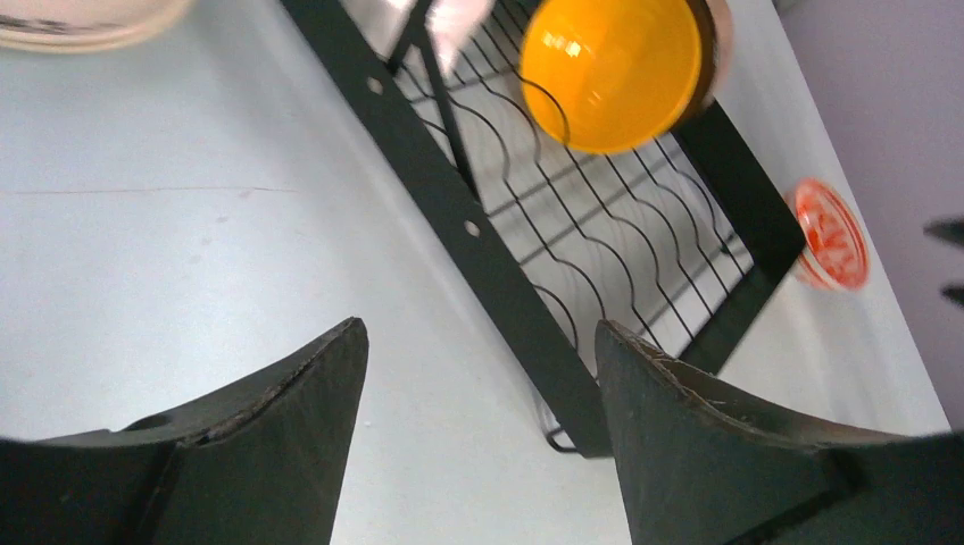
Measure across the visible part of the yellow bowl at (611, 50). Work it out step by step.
Real span ≈ 12.6 cm
Edges: (522, 76), (698, 76)
Apparent span = 698 − 522 = 176 px
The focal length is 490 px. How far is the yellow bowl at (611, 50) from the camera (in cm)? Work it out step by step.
Distance = focal length × real span ÷ apparent span = 490 × 12.6 ÷ 176 = 35.1 cm
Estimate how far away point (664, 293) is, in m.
0.37
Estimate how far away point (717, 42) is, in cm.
32.0
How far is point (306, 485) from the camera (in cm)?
10.0
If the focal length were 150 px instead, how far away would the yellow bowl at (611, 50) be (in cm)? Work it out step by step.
Distance = focal length × real span ÷ apparent span = 150 × 12.6 ÷ 176 = 10.7 cm
